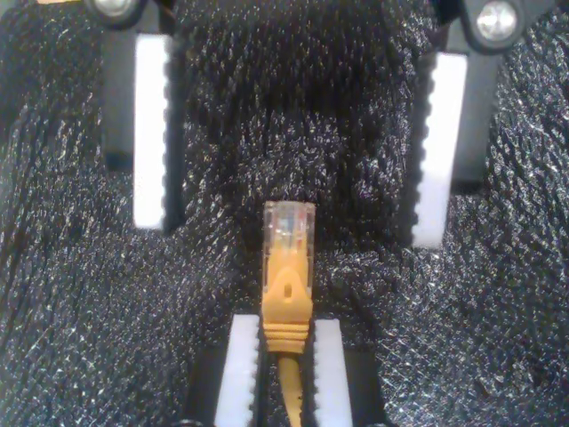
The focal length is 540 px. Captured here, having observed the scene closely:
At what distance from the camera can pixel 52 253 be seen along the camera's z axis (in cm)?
39.6

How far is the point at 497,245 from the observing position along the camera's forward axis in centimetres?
37.3

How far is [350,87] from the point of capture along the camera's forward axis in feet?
1.307

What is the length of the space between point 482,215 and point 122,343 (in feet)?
0.872

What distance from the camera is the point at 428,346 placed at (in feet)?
1.199

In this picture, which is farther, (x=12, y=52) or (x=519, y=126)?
(x=12, y=52)

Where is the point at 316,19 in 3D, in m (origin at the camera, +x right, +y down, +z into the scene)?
(0.019, -0.145, 0.410)

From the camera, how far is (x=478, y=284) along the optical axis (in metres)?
0.370

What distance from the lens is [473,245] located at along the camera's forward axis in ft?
1.227

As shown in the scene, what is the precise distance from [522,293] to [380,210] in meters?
0.109

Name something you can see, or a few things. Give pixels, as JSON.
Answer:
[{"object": "plug", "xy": [288, 231]}]

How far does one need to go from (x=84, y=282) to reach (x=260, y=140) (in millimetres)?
163

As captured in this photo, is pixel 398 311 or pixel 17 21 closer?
pixel 398 311

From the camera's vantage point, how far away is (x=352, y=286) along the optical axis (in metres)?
0.375

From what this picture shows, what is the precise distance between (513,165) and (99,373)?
1.059ft

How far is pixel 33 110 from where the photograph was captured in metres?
0.414

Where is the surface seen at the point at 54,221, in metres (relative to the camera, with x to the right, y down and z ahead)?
(-0.173, 0.007, 0.400)
